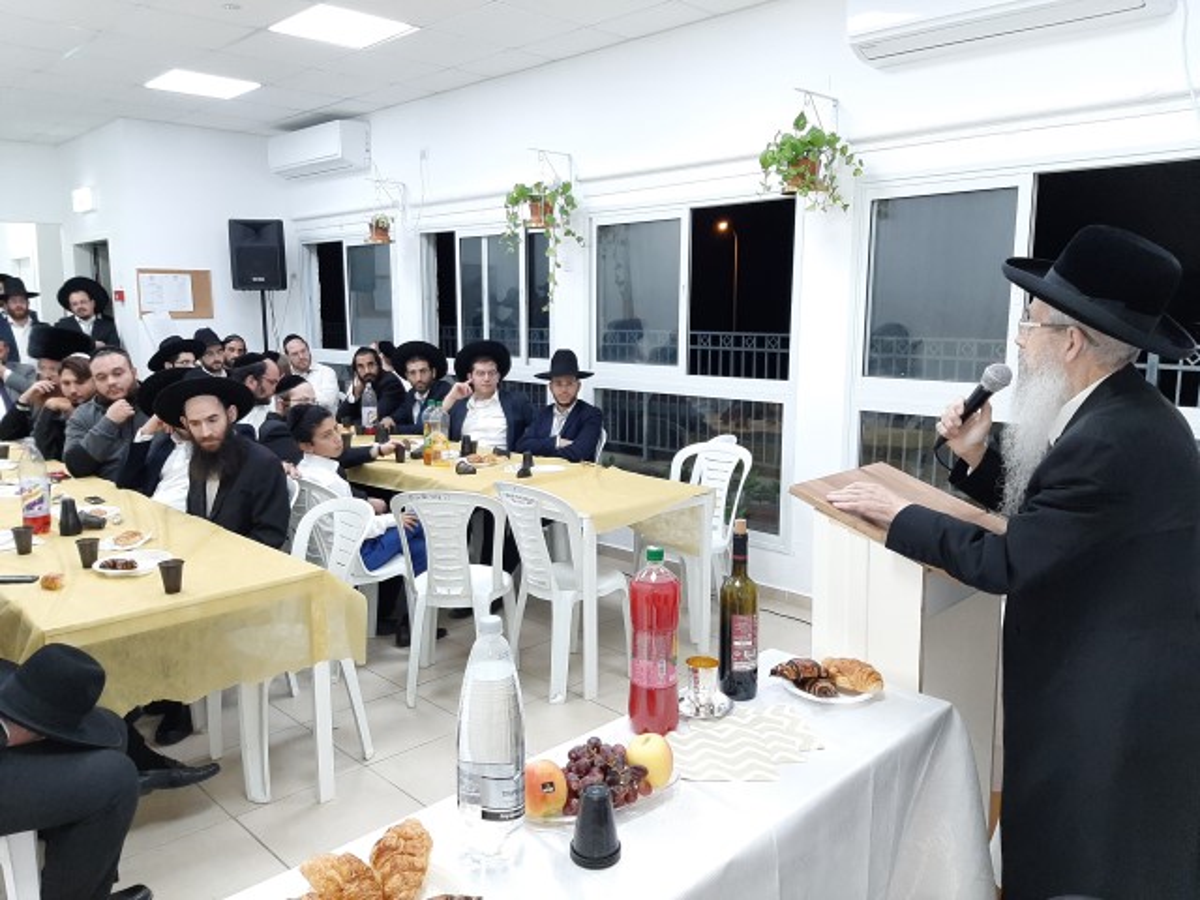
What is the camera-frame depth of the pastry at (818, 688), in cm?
174.6
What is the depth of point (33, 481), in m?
3.212
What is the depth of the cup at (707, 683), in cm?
173.8
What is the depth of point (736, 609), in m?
1.685
